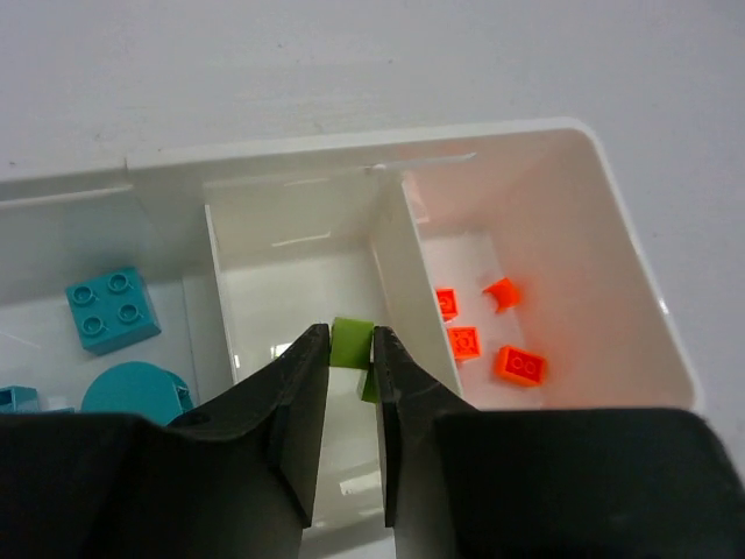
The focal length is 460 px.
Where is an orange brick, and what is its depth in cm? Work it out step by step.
Position in the image: (463, 338)
Edges: (461, 327), (467, 358)
Apparent size = √((467 − 461)² + (358 − 327)²) = 32 px
Actual size ≈ 1.6 cm
Depth = focal length × actual size / apparent size = 460 × 1.6 / 32 = 23.0 cm
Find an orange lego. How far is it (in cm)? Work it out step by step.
Position in the image: (524, 367)
Edges: (497, 359), (544, 374)
Apparent size = √((544 − 497)² + (374 − 359)²) = 49 px
Actual size ≈ 2.8 cm
Depth = focal length × actual size / apparent size = 460 × 2.8 / 49 = 26.3 cm
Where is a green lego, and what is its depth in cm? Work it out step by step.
Position in the image: (350, 334)
Edges: (348, 367), (354, 319)
Apparent size = √((354 − 348)² + (367 − 319)²) = 48 px
Actual size ≈ 1.5 cm
Depth = focal length × actual size / apparent size = 460 × 1.5 / 48 = 14.4 cm
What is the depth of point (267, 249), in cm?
24.3
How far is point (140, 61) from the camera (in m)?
0.28
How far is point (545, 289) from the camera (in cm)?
24.8
